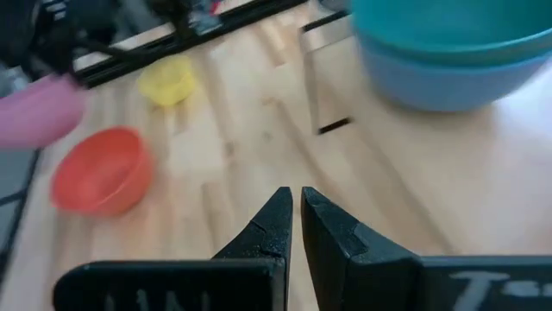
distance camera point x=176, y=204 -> Roughly 16.8 inches.
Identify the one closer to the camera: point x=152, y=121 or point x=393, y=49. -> Point x=393, y=49 is nearer the lens.
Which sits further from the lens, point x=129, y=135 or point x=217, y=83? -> point x=217, y=83
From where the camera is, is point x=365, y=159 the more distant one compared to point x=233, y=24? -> no
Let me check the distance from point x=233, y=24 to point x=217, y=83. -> I get 8.1 inches.
